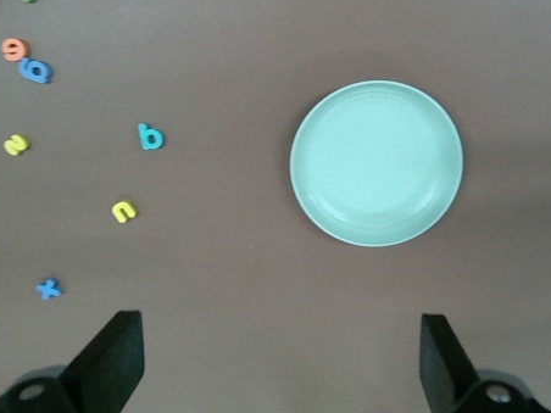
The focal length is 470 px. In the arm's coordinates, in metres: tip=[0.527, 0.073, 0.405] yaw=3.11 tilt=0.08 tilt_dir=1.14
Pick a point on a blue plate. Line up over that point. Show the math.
Blue plate: pixel (378, 154)
Spot straight below the gripper: (315, 139)
Offset right in the picture: about 0.076 m
Offset up in the picture: about -0.018 m
Picture right, in the arm's axes = (cos(yaw), sin(yaw)) = (cos(3.11), sin(3.11)) = (-1.000, 0.032)
Picture up, in the arm's axes = (-sin(yaw), cos(yaw)) = (-0.032, -1.000)
Move = offset right * picture right + offset up * picture up = 0.076 * (-1.000, 0.032) + (-0.018) * (-0.032, -1.000) = (-0.075, 0.020) m
New position = tip + move = (0.527, 0.073) + (-0.075, 0.020) = (0.452, 0.093) m
Length of the move = sqrt((-0.075)^2 + 0.020^2) = 0.078 m
Lined up to begin with (within 0.02 m)? 0.078 >= 0.02, so no
